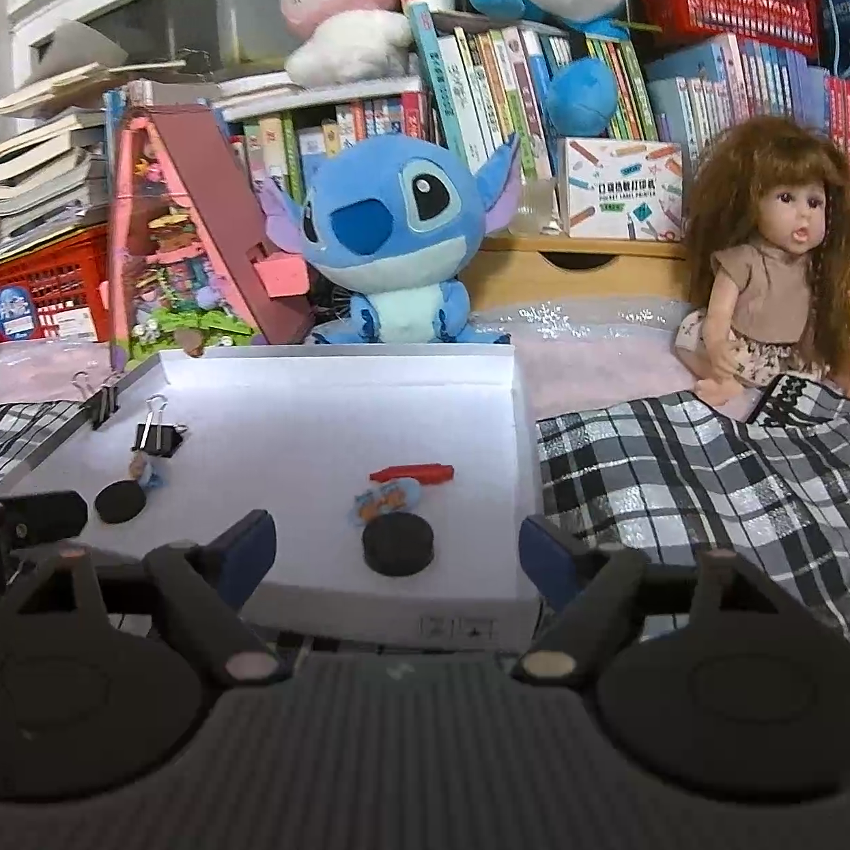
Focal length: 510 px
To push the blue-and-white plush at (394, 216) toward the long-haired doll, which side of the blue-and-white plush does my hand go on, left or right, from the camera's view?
left
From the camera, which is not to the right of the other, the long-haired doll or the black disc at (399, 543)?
the black disc
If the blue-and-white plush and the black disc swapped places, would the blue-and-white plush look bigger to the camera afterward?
yes
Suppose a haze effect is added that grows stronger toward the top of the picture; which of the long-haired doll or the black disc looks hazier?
the long-haired doll
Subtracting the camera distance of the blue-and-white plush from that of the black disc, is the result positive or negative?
negative
